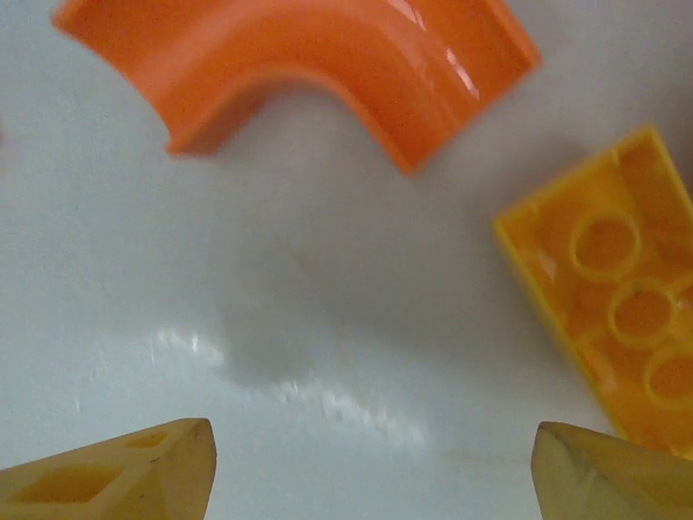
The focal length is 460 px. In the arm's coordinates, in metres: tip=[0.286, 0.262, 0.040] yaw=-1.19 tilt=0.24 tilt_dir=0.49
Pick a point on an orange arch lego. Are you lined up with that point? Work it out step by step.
Orange arch lego: pixel (416, 66)
Spot straight below the gripper: (378, 389)
Offset right in the image ≈ 0.008 m
Offset up in the image ≈ 0.073 m
Image right, in the arm's axes = (cos(yaw), sin(yaw)) = (cos(-1.19), sin(-1.19)) = (0.372, -0.928)
Image up, in the arm's axes = (-sin(yaw), cos(yaw)) = (0.928, 0.372)
Move = offset right × image right + offset up × image up = 0.008 × (0.372, -0.928) + 0.073 × (0.928, 0.372) = (0.071, 0.020) m
Goal = tip + move = (0.286, 0.262) + (0.071, 0.020) = (0.357, 0.282) m
Distance to move = √(0.071² + 0.020²) = 0.074 m
Lined up (within 0.02 m)? 0.074 ≥ 0.02, so no
